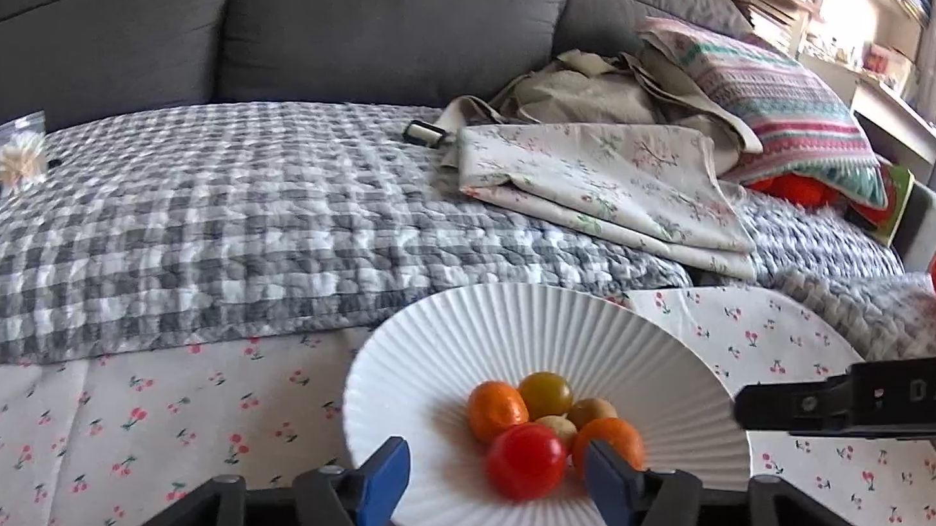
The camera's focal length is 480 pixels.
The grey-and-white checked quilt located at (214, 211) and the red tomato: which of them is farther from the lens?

The grey-and-white checked quilt is more distant.

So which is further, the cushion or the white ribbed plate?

The farther one is the cushion.

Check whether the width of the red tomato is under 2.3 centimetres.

no

